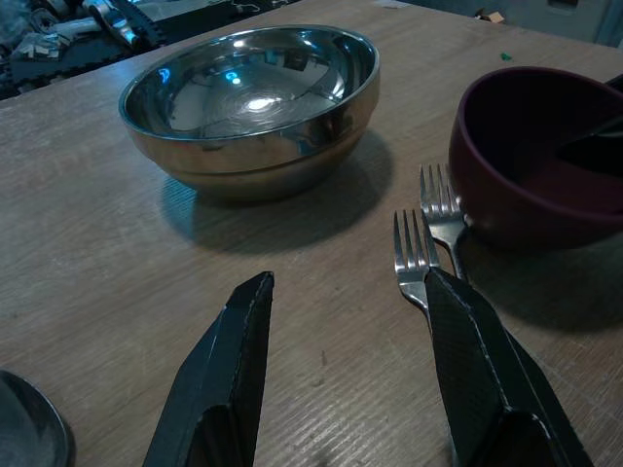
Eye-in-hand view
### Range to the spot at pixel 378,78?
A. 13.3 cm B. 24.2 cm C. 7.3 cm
B.

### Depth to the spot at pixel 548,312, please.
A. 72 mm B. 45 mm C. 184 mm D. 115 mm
C.

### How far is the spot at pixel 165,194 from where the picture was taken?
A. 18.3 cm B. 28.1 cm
B.

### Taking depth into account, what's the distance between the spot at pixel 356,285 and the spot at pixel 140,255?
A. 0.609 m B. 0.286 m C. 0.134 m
C.

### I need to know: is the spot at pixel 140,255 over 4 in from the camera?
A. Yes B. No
A.

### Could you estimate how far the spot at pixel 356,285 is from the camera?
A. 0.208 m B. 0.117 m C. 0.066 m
A.

